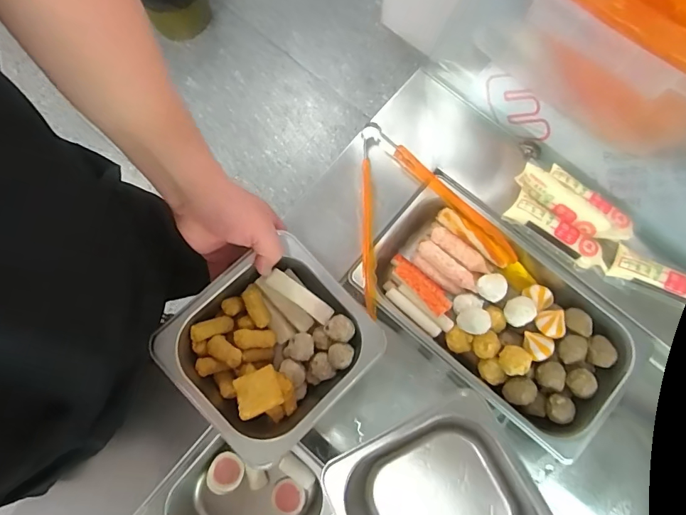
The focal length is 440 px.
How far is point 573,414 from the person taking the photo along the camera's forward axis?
1.705 ft

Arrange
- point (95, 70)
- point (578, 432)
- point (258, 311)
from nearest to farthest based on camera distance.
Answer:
point (95, 70) < point (258, 311) < point (578, 432)

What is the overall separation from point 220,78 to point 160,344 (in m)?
1.276

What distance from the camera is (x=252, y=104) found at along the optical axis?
1.439m

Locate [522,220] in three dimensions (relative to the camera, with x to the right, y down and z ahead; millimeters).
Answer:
(210, -43, 518)

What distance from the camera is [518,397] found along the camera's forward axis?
1.713 ft

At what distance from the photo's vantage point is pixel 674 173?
0.526 meters

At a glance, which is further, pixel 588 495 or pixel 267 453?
pixel 588 495

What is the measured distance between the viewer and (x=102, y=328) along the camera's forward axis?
337 mm

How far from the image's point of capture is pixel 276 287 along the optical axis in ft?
1.442

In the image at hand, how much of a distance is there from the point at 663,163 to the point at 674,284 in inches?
5.76

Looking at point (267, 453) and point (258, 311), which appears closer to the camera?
point (267, 453)

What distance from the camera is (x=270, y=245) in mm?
410

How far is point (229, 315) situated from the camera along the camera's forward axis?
1.474 ft

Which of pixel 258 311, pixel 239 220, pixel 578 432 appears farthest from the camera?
pixel 578 432

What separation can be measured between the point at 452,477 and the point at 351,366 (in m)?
0.165

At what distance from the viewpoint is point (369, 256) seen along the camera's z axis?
20.37 inches

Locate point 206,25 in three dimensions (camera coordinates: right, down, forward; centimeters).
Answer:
(-46.6, -79.0, 150.8)

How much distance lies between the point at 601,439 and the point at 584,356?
143mm

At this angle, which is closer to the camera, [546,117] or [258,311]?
[258,311]

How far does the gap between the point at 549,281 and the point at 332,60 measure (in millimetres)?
1175

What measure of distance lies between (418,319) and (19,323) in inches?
16.29

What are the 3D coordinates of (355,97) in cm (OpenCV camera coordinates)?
(3.9, -51.7, 143.1)
